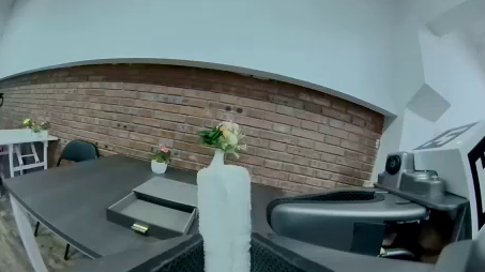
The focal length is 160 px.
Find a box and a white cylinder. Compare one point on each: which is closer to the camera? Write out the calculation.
Box: pixel (152, 209), depth ≈ 51.0 cm
White cylinder: pixel (225, 236), depth ≈ 9.6 cm
Compare the depths: 9.6 < 51.0
Closer: white cylinder
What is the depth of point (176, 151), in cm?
106.2
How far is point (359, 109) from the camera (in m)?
0.89
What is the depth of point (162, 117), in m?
1.04
